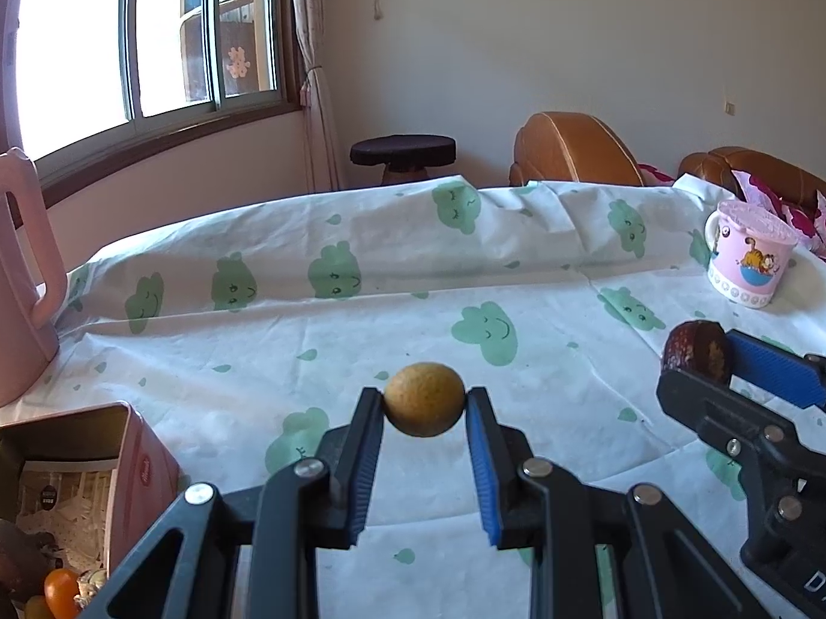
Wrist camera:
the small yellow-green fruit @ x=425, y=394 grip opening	0.025 m
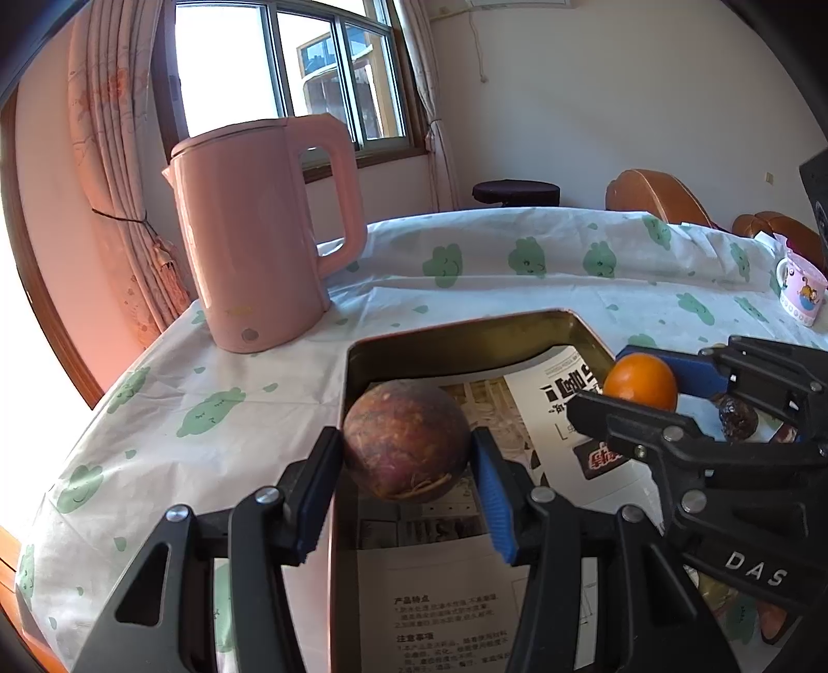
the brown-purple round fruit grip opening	0.044 m
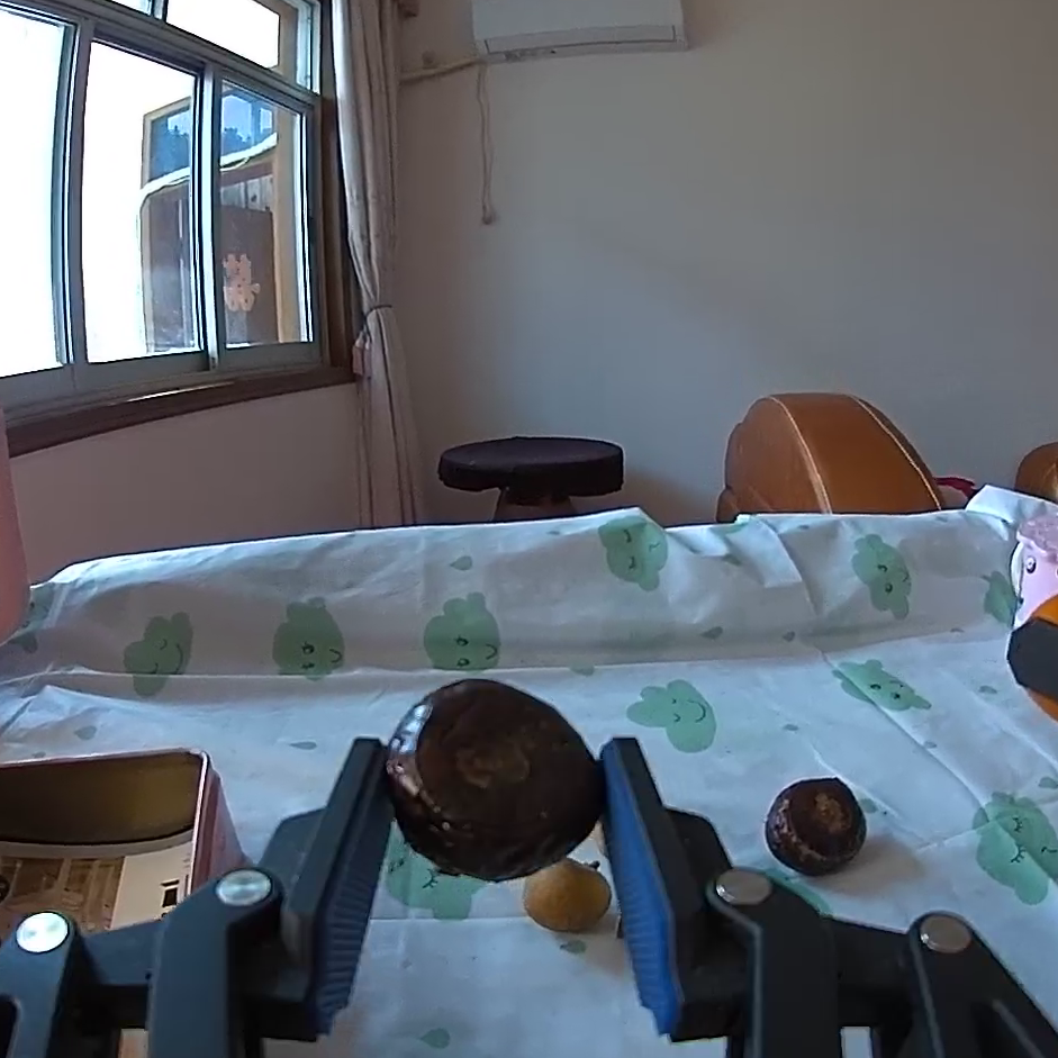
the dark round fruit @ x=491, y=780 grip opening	0.033 m
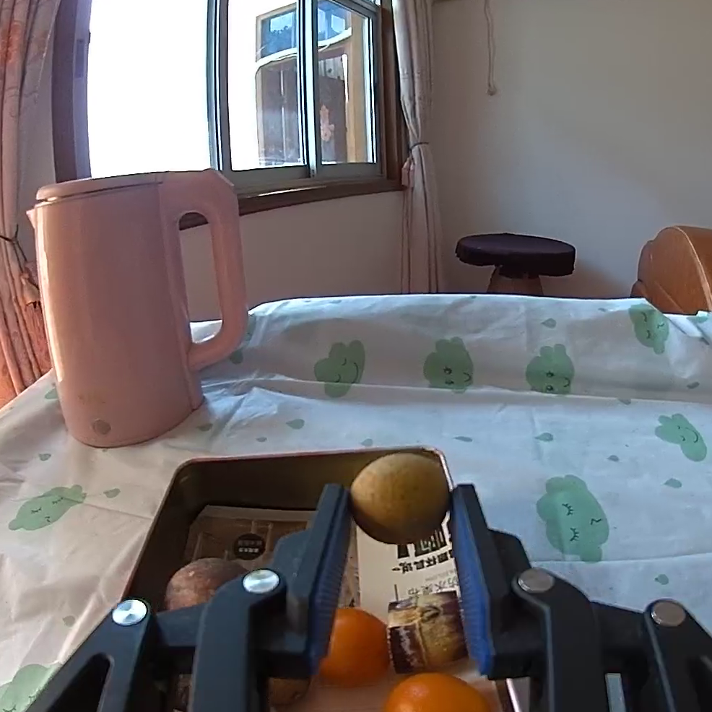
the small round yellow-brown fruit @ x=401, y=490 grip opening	0.026 m
